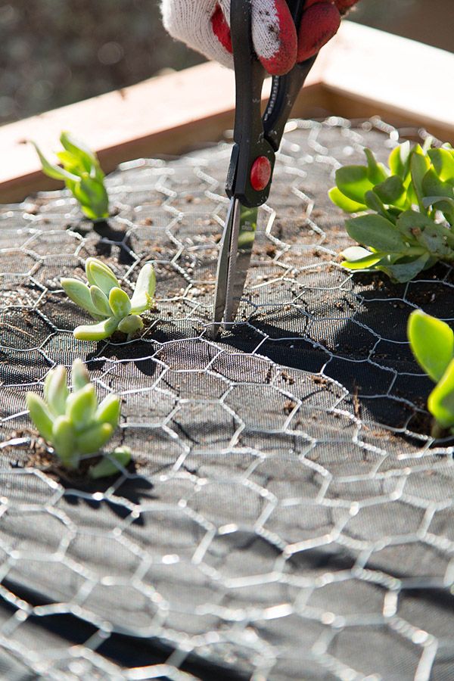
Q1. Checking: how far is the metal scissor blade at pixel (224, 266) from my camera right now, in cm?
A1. ~57 centimetres

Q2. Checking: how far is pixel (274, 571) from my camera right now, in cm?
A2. ~44 centimetres

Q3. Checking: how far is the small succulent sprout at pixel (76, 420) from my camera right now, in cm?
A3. ~47 centimetres

